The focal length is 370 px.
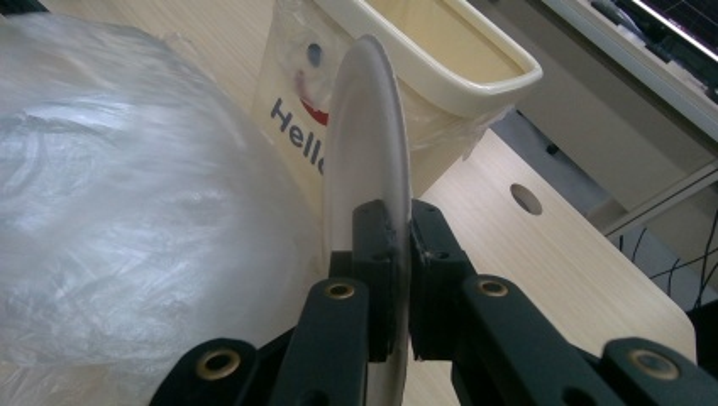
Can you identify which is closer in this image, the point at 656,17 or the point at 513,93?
the point at 513,93

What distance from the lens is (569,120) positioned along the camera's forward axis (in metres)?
1.427

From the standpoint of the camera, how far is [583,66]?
1334 millimetres

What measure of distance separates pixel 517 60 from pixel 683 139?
1353 millimetres

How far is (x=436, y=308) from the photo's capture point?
7.7 centimetres

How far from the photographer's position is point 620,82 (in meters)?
1.278

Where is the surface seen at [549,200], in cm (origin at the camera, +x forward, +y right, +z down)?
(47.4, 24.7, -0.3)

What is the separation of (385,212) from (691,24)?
195.0 centimetres

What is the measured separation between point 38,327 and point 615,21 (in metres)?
1.840

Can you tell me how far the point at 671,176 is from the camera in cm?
128.6

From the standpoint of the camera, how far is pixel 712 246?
4.292 ft

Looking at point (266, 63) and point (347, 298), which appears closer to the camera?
point (347, 298)

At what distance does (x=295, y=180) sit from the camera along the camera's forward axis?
269mm

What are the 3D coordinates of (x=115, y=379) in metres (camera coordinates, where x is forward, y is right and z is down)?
(0.156, -0.104, 0.076)

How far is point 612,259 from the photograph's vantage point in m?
0.456

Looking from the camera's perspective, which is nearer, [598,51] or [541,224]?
[541,224]

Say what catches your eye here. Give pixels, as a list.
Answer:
- thin white disc (364, 144)

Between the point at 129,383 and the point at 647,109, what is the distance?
5.259ft
